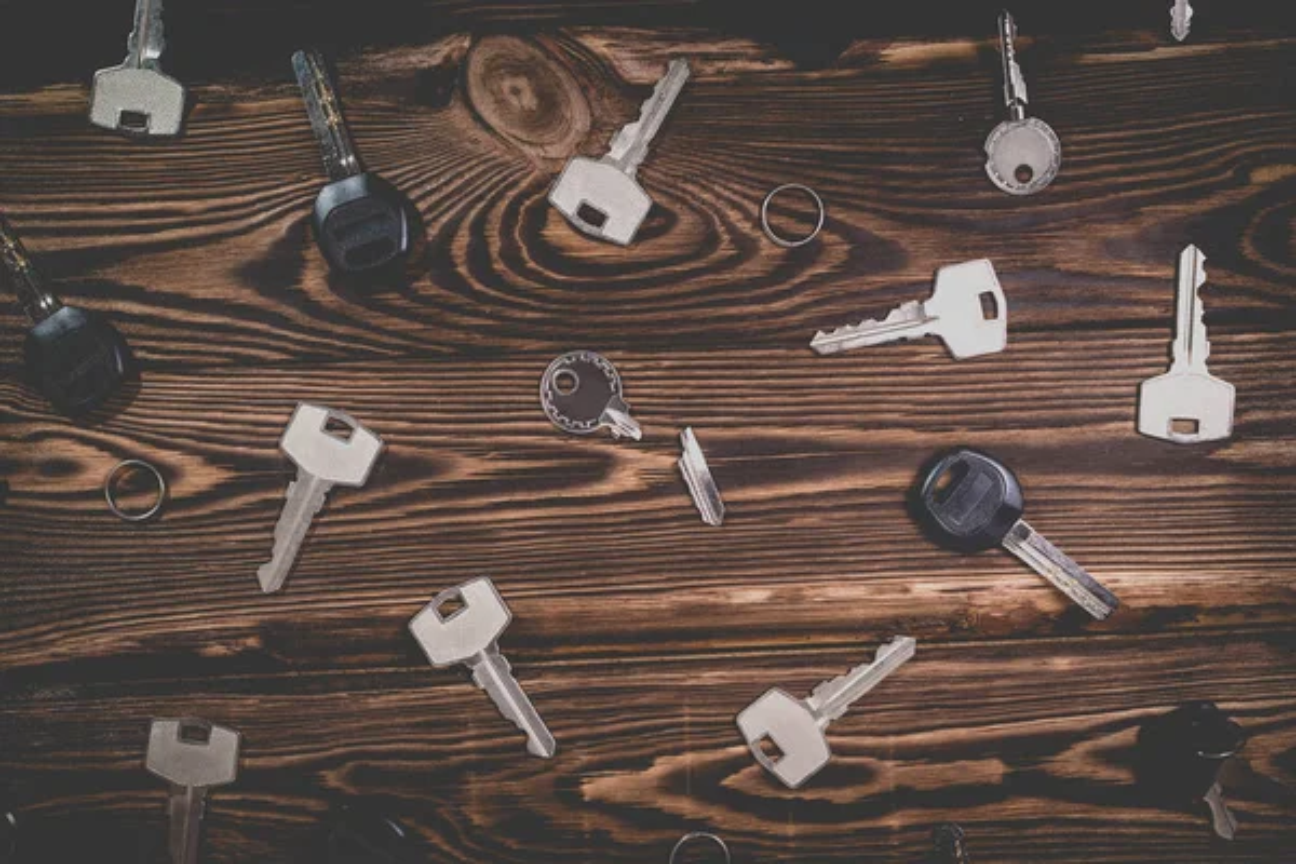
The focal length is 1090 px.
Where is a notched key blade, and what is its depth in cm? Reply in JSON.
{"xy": [875, 331], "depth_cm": 36.0}
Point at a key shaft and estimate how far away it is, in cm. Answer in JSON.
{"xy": [327, 115], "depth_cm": 35.9}
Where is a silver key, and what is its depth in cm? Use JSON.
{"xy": [938, 316], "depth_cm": 35.8}
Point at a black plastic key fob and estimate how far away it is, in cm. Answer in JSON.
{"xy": [968, 500], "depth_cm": 35.3}
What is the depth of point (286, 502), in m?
0.366
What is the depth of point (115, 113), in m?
0.363
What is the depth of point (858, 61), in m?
0.365
